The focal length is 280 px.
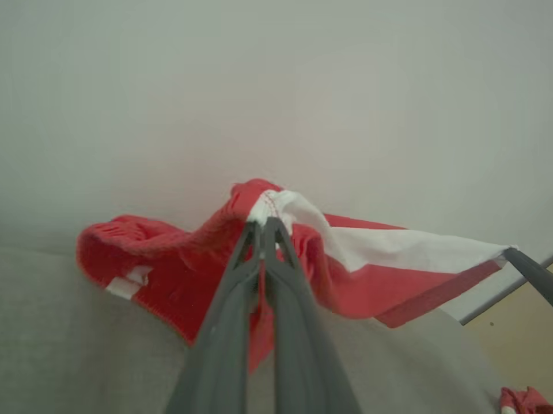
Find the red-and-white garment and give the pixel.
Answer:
(379, 270)

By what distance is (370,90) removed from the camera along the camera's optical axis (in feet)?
1.061

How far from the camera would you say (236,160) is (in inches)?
12.11

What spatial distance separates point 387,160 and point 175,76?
29.6 cm

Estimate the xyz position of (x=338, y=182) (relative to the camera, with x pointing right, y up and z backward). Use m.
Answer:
(0.084, 0.033, -0.390)

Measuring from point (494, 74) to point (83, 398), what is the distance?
21.27 inches

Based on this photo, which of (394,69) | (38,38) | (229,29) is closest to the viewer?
(38,38)

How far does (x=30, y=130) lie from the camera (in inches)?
8.39

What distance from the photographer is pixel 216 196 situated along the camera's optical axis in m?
0.326

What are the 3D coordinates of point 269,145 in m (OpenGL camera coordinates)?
(-0.008, 0.068, -0.314)

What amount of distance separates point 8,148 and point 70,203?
0.228 feet

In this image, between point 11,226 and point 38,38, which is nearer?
point 38,38

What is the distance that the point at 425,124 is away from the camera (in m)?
0.388

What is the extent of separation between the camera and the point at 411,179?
44.8cm

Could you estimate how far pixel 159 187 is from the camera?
0.949 ft

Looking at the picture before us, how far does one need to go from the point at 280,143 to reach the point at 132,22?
0.570 feet

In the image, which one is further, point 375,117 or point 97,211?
point 375,117

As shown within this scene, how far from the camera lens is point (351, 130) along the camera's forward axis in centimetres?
34.5
